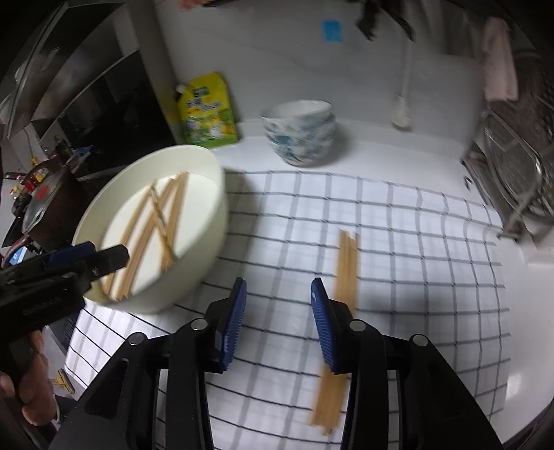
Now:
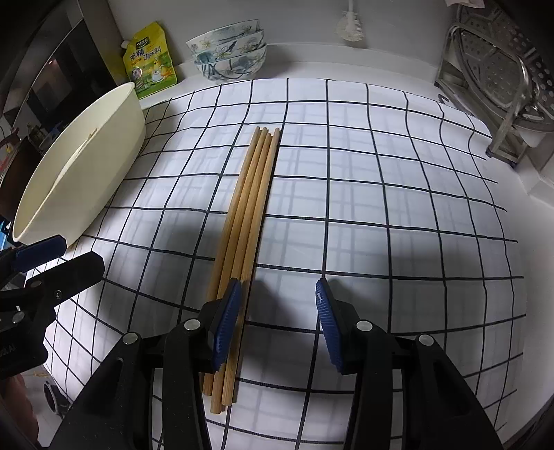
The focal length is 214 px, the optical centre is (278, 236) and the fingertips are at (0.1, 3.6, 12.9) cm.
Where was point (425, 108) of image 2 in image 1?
[458, 211]
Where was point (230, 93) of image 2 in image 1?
[308, 183]
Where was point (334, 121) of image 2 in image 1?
[394, 225]
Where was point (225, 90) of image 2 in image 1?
[303, 180]
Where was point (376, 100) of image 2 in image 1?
[424, 206]
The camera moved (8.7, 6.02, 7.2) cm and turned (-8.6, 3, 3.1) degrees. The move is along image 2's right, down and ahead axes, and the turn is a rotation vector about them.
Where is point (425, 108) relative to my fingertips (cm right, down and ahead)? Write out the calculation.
In image 1: (458, 211)
Lens distortion: too large to triangulate
Estimated depth: about 17.0 cm
Right of the camera: about 17.0 cm
Down from the camera: about -14.9 cm
Offset = (right, down, depth) - fingertips = (17.0, -14.9, 17.0) - (0.1, 3.6, 12.9) = (16.9, -18.5, 4.1) cm
Would the fingertips close on that exact spot? no
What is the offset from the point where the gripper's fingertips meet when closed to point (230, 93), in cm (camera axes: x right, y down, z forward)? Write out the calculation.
In image 1: (308, 183)
Lens distortion: too large to triangulate
Estimated depth: about 23.1 cm
Right of the camera: about -6.4 cm
Down from the camera: about -19.0 cm
Offset = (right, down, depth) - fingertips = (-6.4, -19.0, 23.1) - (0.1, 3.6, 12.9) = (-6.5, -22.6, 10.2) cm
Would the fingertips close on that exact spot? no
